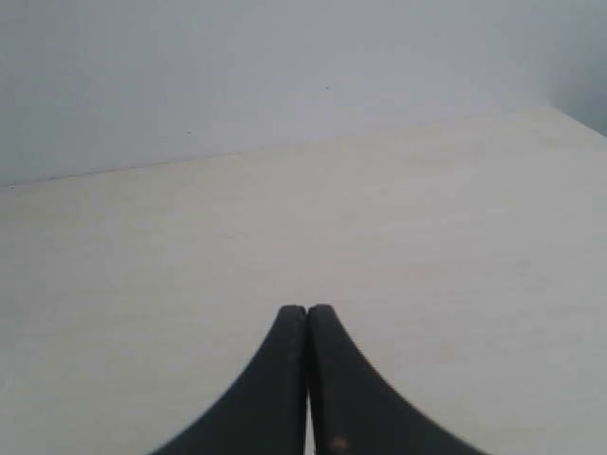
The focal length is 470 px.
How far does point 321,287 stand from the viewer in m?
0.424

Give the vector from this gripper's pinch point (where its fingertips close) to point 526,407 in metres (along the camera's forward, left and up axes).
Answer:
(0.181, -0.142, -0.093)

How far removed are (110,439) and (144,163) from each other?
0.476 m

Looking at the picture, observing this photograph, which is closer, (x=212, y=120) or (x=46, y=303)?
(x=46, y=303)

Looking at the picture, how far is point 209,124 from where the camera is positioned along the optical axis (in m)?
0.697

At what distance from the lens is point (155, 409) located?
0.333m

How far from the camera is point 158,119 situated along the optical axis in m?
0.687

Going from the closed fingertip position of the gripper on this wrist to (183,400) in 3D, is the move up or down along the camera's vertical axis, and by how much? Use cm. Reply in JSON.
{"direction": "down", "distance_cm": 10.3}

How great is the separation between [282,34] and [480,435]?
53.1 cm

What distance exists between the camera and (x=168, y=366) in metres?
0.365

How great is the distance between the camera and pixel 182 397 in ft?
1.111

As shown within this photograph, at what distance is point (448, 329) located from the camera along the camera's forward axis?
1.196 feet

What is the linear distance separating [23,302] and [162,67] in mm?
353

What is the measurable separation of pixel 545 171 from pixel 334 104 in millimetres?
298

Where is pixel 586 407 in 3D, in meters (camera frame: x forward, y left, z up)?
(0.297, -0.179, -0.125)

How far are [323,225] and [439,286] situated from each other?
0.498ft

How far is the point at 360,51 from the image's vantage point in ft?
2.159

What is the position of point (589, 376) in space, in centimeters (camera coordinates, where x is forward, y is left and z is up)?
(31.5, -19.2, -11.2)

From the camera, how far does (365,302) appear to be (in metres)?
0.400

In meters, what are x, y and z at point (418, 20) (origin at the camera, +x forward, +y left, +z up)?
(0.643, -0.159, 0.258)

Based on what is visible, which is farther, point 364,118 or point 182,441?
point 364,118

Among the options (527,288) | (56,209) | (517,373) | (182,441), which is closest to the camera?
(182,441)

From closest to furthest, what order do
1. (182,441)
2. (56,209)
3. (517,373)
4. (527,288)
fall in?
(182,441)
(517,373)
(527,288)
(56,209)

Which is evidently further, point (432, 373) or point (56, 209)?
point (56, 209)

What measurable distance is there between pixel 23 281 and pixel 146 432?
26.5 centimetres

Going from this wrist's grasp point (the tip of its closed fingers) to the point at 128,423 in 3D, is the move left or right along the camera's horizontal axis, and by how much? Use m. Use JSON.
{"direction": "left", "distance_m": 0.121}

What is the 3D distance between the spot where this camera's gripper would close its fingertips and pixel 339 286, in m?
0.306
